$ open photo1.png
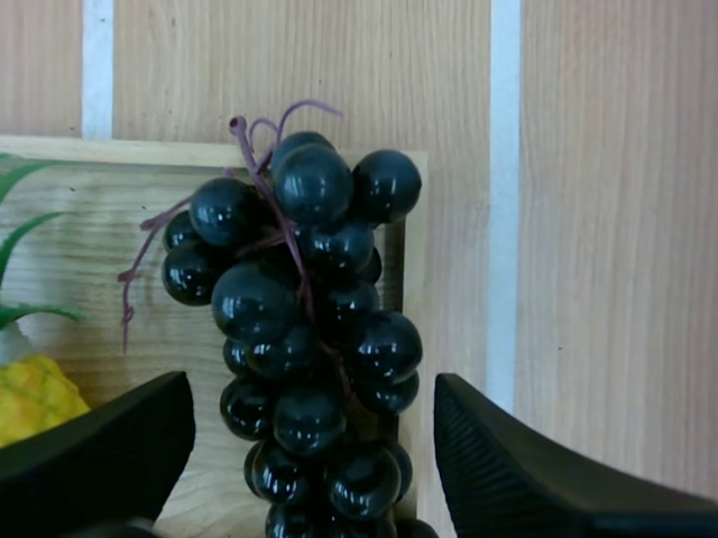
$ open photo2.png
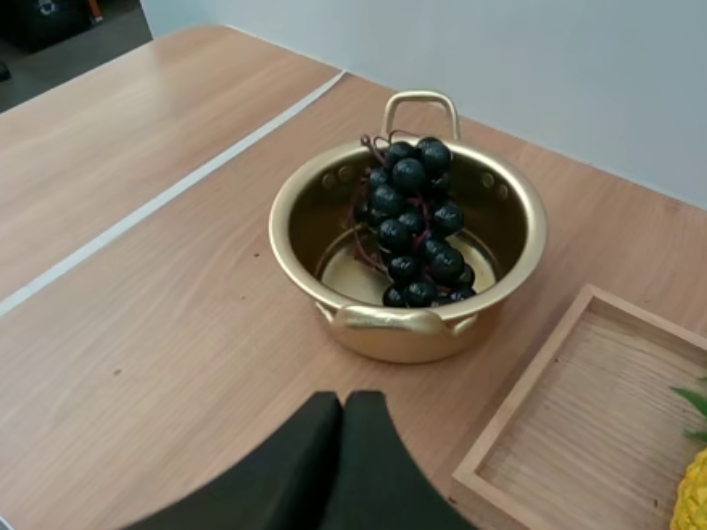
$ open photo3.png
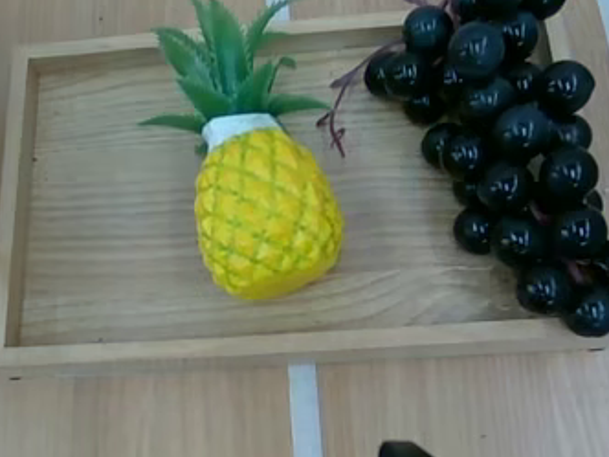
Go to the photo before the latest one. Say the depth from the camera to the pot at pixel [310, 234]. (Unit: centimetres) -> about 42.1 centimeters
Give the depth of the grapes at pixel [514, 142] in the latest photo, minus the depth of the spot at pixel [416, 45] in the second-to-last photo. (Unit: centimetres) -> -27.4 centimeters
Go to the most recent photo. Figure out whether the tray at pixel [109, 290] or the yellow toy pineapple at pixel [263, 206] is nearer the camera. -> the yellow toy pineapple
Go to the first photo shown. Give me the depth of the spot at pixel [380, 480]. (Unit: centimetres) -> about 12.0 centimeters
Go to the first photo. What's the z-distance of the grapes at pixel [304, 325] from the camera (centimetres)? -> about 12.5 centimeters
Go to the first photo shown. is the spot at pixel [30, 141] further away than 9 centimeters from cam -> yep
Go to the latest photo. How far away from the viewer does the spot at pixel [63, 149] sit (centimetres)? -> about 34.3 centimeters
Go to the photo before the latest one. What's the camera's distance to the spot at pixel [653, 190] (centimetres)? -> about 48.3 centimeters
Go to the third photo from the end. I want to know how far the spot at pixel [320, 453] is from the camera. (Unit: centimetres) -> about 12.0 centimeters
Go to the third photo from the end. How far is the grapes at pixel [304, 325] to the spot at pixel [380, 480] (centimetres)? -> about 4.8 centimeters
